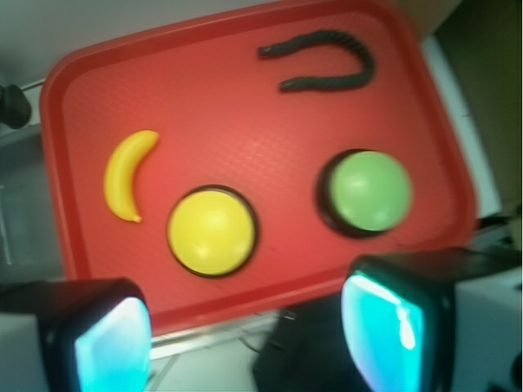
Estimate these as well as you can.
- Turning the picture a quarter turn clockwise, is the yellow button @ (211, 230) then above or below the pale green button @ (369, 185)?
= above
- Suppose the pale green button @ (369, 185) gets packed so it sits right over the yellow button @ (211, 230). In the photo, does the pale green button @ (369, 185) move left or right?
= left
